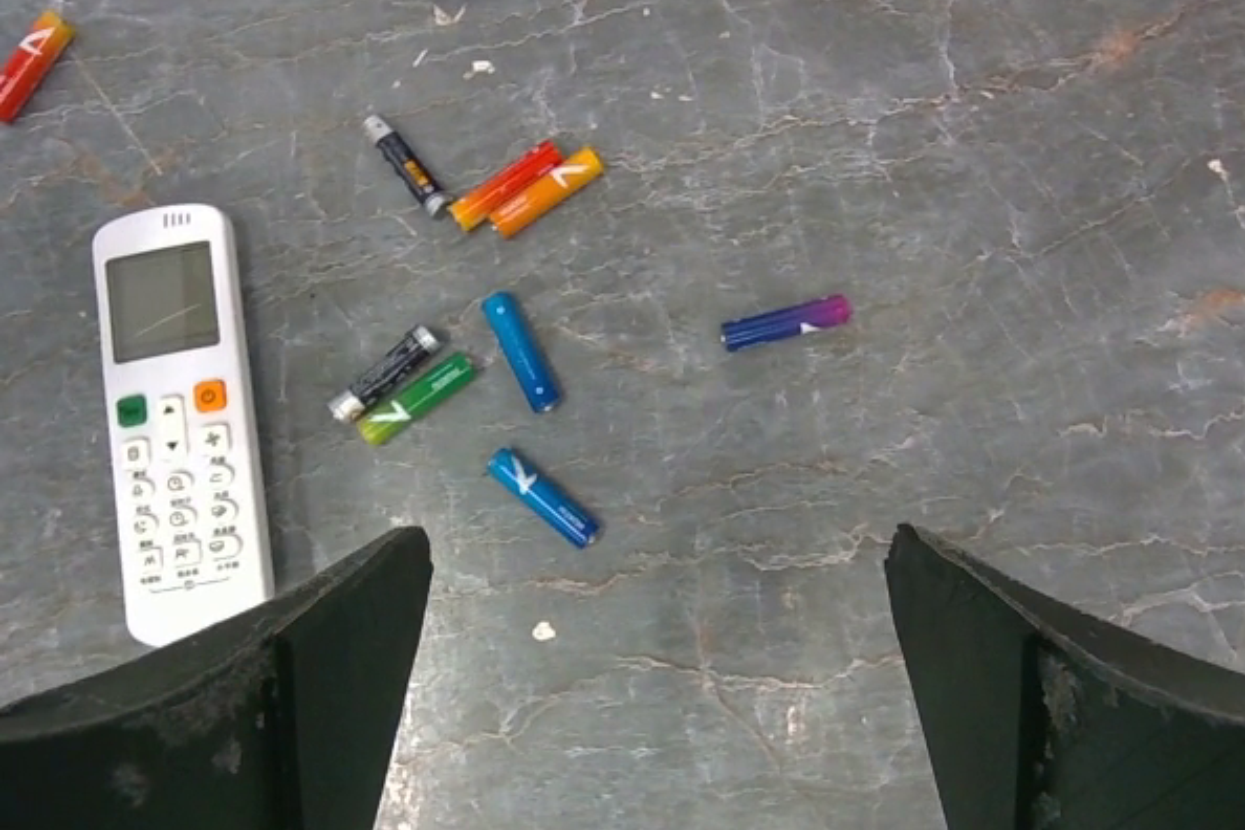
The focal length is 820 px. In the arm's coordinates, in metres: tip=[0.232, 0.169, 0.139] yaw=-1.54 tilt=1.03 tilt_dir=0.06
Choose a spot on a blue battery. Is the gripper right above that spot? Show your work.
Blue battery: pixel (537, 491)
Going straight down, the gripper lands at: (671, 559)
Gap right in the picture ~ -0.043 m
Gap up in the picture ~ 0.021 m
Picture right, in the arm's axes = (cos(yaw), sin(yaw)) = (cos(-1.54), sin(-1.54)) = (0.031, -1.000)
Picture up, in the arm's axes = (-sin(yaw), cos(yaw)) = (1.000, 0.031)
Move = gap right * picture right + gap up * picture up = -0.043 * (0.031, -1.000) + 0.021 * (1.000, 0.031) = (0.020, 0.044) m
Target = tip + move = (0.232, 0.169) + (0.020, 0.044) = (0.252, 0.213) m
Length of the move = sqrt(0.020**2 + 0.044**2) = 0.048 m
Lined up (within 0.02 m)? 0.048 >= 0.02, so no
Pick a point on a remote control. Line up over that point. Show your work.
Remote control: pixel (193, 533)
Going straight down, the gripper lands at: (671, 559)
Gap right in the picture ~ -0.150 m
Gap up in the picture ~ 0.008 m
Picture right, in the arm's axes = (cos(yaw), sin(yaw)) = (cos(-1.54), sin(-1.54)) = (0.031, -1.000)
Picture up, in the arm's axes = (-sin(yaw), cos(yaw)) = (1.000, 0.031)
Move = gap right * picture right + gap up * picture up = -0.150 * (0.031, -1.000) + 0.008 * (1.000, 0.031) = (0.003, 0.150) m
Target = tip + move = (0.232, 0.169) + (0.003, 0.150) = (0.235, 0.319) m
Length of the move = sqrt(0.003**2 + 0.150**2) = 0.150 m
Already lined up (within 0.02 m)? 0.150 >= 0.02, so no
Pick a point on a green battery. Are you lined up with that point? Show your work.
Green battery: pixel (399, 411)
Going straight down, the gripper lands at: (671, 559)
Gap right in the picture ~ -0.090 m
Gap up in the picture ~ 0.049 m
Picture right, in the arm's axes = (cos(yaw), sin(yaw)) = (cos(-1.54), sin(-1.54)) = (0.031, -1.000)
Picture up, in the arm's axes = (-sin(yaw), cos(yaw)) = (1.000, 0.031)
Move = gap right * picture right + gap up * picture up = -0.090 * (0.031, -1.000) + 0.049 * (1.000, 0.031) = (0.046, 0.092) m
Target = tip + move = (0.232, 0.169) + (0.046, 0.092) = (0.278, 0.261) m
Length of the move = sqrt(0.046**2 + 0.092**2) = 0.103 m
Lined up (within 0.02 m)? 0.103 >= 0.02, so no
